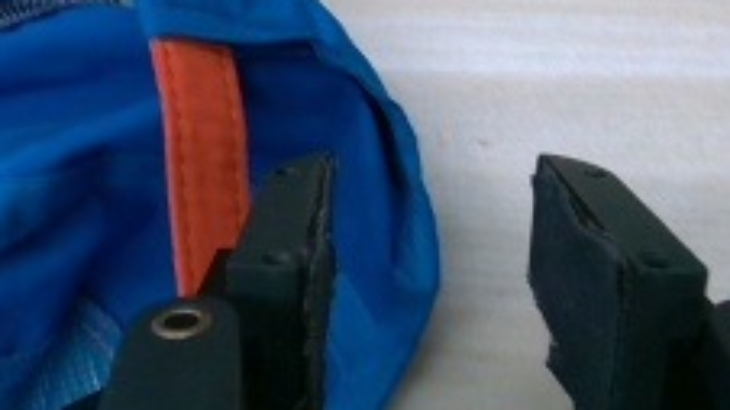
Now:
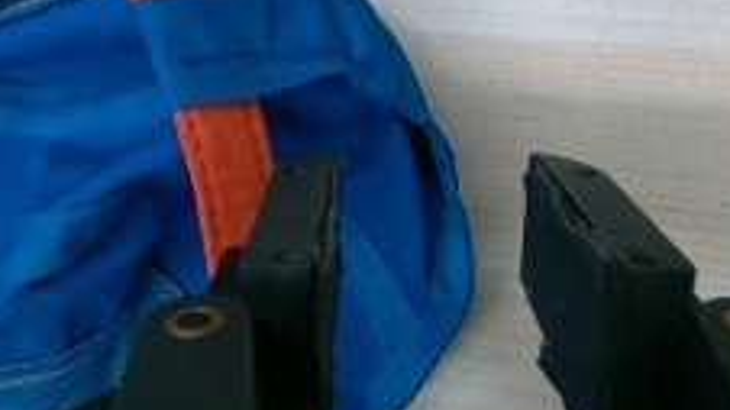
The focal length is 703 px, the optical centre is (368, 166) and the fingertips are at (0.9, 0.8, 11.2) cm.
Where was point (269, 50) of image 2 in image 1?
[245, 17]
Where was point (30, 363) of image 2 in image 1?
out of view
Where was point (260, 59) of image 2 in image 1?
[235, 21]
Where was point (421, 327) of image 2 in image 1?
[385, 343]
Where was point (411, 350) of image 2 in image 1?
[373, 367]
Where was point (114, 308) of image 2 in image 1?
[42, 326]
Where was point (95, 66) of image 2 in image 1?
[60, 93]
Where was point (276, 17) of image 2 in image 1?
out of view
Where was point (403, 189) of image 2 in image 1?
[370, 185]
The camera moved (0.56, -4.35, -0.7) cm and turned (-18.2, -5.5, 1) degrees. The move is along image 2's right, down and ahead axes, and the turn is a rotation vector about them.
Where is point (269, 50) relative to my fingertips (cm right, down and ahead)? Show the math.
In image 1: (245, 17)
Lens distortion: small
With the camera's turn undone = (245, 17) rotated by (18.2, 5.5, -1) degrees = (298, -237)
Disparity in y = -237 - 50 = -287 px
Pixels from centre = -237 - 166 = -403 px
Depth = (focal length * move down - pixels from centre * move ahead) / disparity = (703 * (-4.35) - (-403) * (-0.7)) / (-287) = (-3058.05 - 282.1) / (-287) = -3340.15 / (-287) = 11.6 cm
Right of the camera = (x - centre x) * depth / focal length = (269 - 368) * 11.6 / 703 = -1.6 cm
Down from the camera = (y - centre y) * depth / focal length = (50 - 166) * 11.6 / 703 = -1.9 cm
Offset = (right, down, depth) - fingertips = (-1.6, -1.9, 11.6) - (0.9, 0.8, 11.2) = (-2.5, -2.7, 0.4) cm
Is that point where the fingertips would close? no
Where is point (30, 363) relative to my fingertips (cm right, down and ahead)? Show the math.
In image 1: out of view, so can't triangulate
Estimated depth ~ 14.2 cm
Right of the camera = (x - centre x) * depth / focal length = (30 - 368) * 14.2 / 703 = -6.8 cm
Down from the camera = (y - centre y) * depth / focal length = (363 - 166) * 14.2 / 703 = 4.0 cm
Offset = (right, down, depth) - fingertips = (-6.8, 4.0, 14.2) - (0.9, 0.8, 11.2) = (-7.7, 3.2, 3.0) cm
Is that point where the fingertips would close? no
